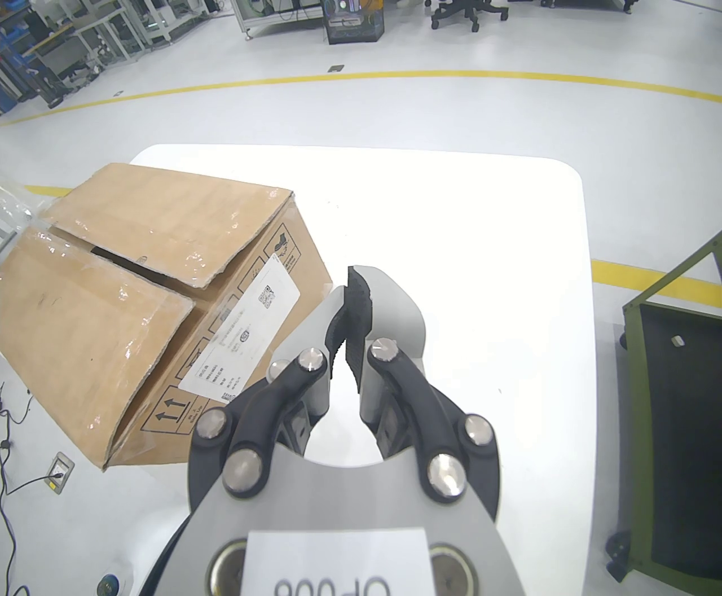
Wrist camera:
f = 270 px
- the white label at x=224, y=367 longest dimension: 13.0 cm
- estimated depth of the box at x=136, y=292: 20.7 cm
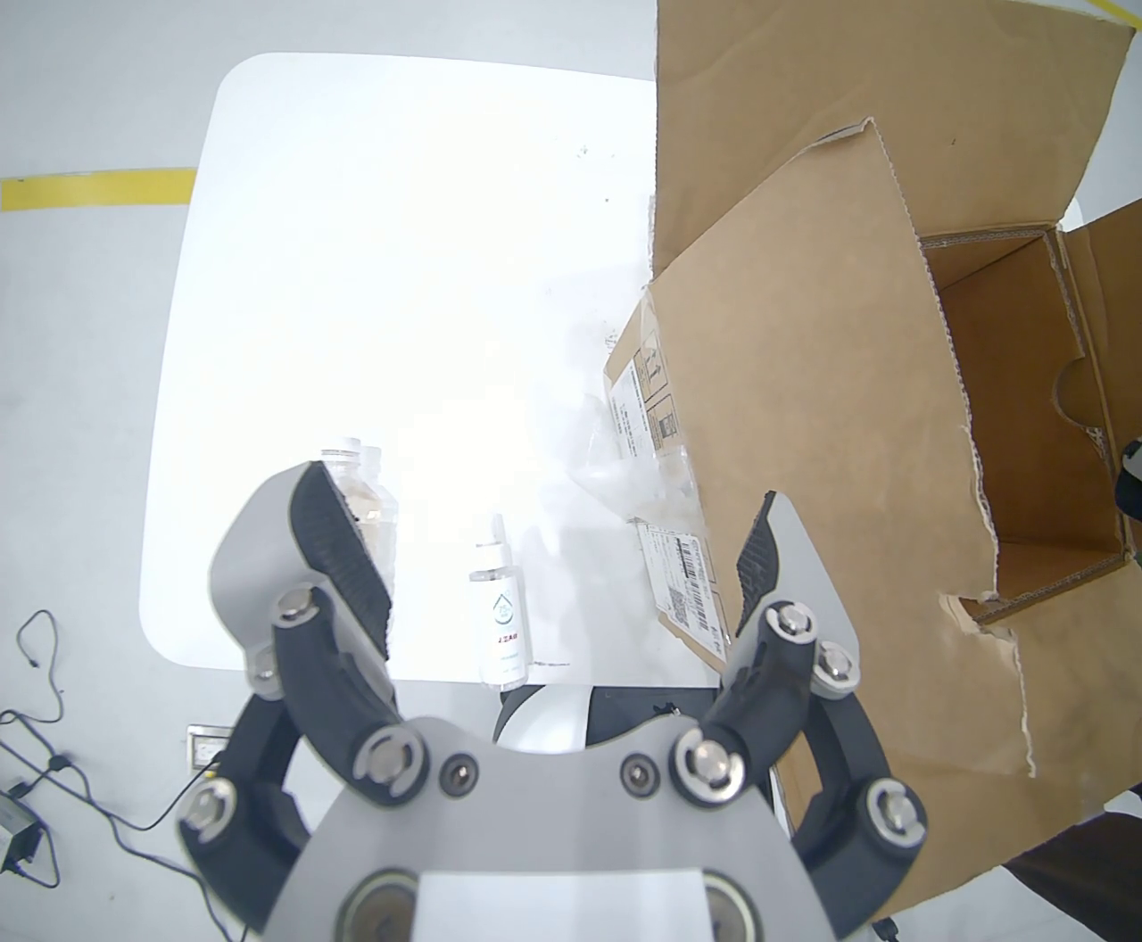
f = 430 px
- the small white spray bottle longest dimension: 13.5 cm
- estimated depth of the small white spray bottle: 33.6 cm
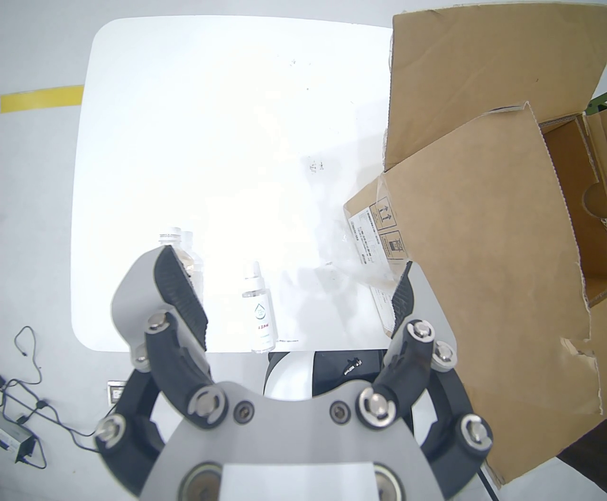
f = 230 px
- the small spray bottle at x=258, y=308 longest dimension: 13.7 cm
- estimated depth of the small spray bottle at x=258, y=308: 33.6 cm
